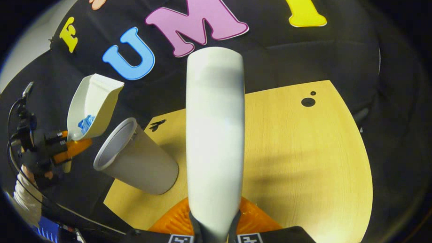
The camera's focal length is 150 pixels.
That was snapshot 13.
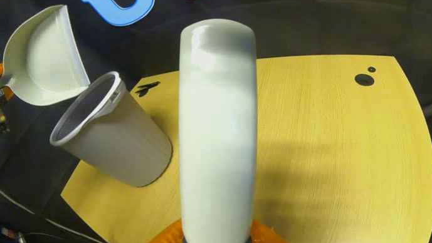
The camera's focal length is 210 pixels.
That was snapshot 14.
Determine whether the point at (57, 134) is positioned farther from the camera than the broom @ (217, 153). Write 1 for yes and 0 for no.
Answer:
1
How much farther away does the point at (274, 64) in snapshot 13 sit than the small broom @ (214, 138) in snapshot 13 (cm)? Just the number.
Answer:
48.0
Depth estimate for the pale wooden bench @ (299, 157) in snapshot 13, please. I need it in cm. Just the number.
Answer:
36.6
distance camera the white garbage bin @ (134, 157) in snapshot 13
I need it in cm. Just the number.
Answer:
35.4
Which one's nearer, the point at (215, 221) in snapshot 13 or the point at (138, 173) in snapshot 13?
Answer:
point at (215, 221) in snapshot 13
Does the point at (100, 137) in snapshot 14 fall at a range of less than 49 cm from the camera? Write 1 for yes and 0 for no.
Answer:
1
